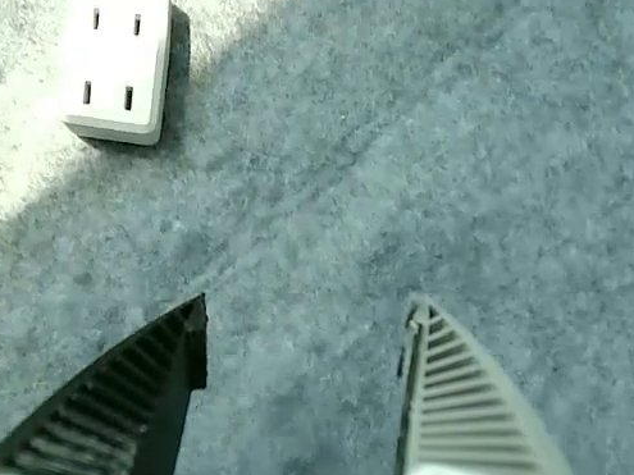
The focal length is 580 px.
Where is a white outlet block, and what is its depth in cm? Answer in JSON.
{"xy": [118, 51], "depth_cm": 17.0}
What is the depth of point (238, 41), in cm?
19.1
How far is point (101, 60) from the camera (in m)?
0.169
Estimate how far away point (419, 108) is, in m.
0.191
